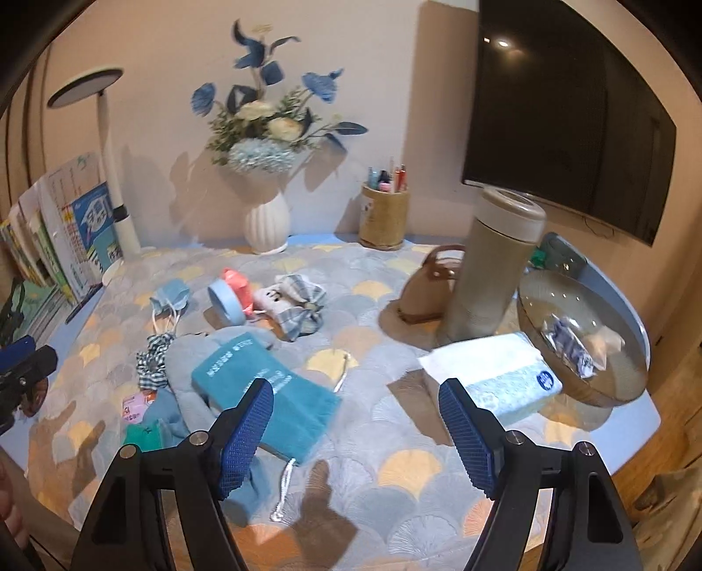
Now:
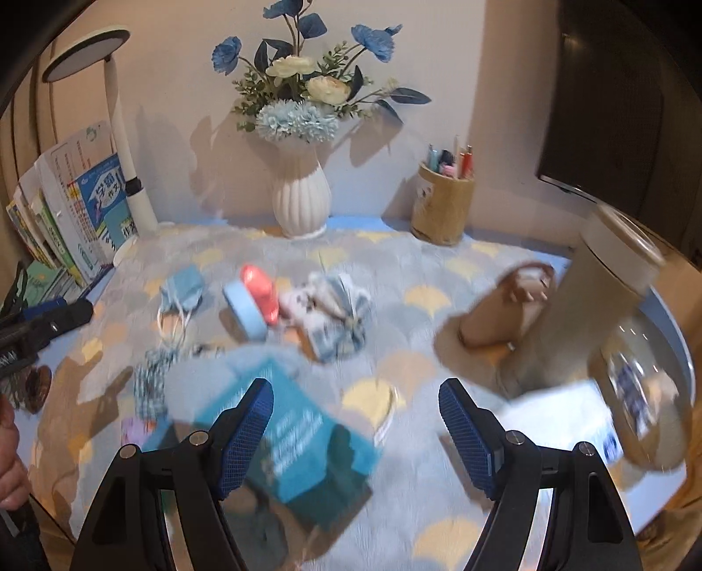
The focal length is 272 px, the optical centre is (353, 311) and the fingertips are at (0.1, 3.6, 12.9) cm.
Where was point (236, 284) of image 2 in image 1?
[219, 282]
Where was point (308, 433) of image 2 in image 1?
[280, 384]
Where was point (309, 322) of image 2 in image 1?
[277, 308]
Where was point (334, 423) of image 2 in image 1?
[301, 379]
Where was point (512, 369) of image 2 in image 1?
[444, 330]
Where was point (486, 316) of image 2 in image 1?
[417, 292]
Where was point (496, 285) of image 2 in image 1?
[420, 267]
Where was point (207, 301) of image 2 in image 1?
[192, 305]
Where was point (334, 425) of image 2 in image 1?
[301, 381]
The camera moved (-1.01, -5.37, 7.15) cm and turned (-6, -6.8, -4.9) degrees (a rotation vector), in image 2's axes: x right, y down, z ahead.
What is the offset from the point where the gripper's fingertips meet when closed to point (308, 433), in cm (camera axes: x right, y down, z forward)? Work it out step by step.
Match in image 1: (280, 384)
Lens distortion: too large to triangulate
Depth by eye ≈ 18.1 cm
Right of the camera ≈ -3.3 cm
Down from the camera ≈ 8.9 cm
Offset = (right, down, depth) − fingertips = (-3.3, 8.9, 18.1) − (0.1, 3.6, 12.9) = (-3.4, 5.3, 5.2) cm
If I closed now, would that point be between the fingertips? no
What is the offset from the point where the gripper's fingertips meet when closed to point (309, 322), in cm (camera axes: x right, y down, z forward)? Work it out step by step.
Match in image 1: (277, 308)
Lens distortion: small
Corrected for the turn = (277, 308) rotated by (6, 6.8, 4.9) degrees = (312, 275)
Disparity in y = 275 − 322 = -47 px
Pixels from centre = 275 − 311 = -36 px
Depth = (focal length × move down − pixels from centre × move ahead) / disparity = (272 × (-5.37) − (-36) × 7.15) / (-47) = (-1460.64 − (-257.4)) / (-47) = -1203.24 / (-47) = 25.6 cm
Right of the camera = (x − centre x) × depth / focal length = (309 − 353) × 25.6 / 272 = -4.1 cm
Down from the camera = (y − centre y) × depth / focal length = (322 − 311) × 25.6 / 272 = 1.0 cm
Offset = (right, down, depth) − fingertips = (-4.1, 1.0, 25.6) − (0.1, 3.6, 12.9) = (-4.2, -2.6, 12.7) cm
If I closed now, would that point be between the fingertips? no
